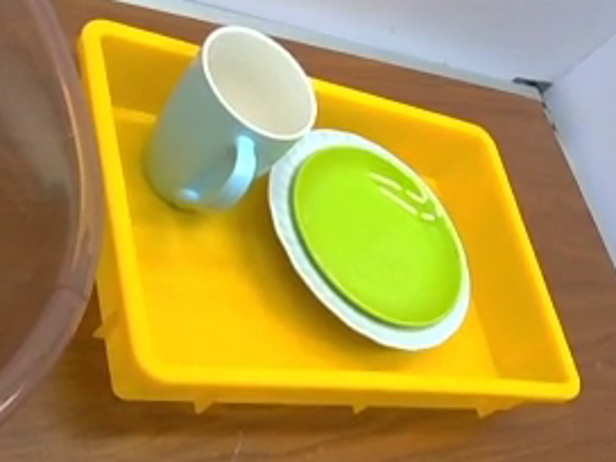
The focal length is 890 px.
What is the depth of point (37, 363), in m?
0.31
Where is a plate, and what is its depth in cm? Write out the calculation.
Location: (374, 227)
Opposite edges: (305, 161), (451, 307)
Size in the image = √((451 − 305)² + (307 − 161)²) = 206 px
Physical size ≈ 15.0 cm
Distance from the camera = focal length × physical size / size in the image = 890 × 15.0 / 206 = 64.8 cm
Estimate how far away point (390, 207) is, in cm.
66.4
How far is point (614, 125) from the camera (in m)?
0.96
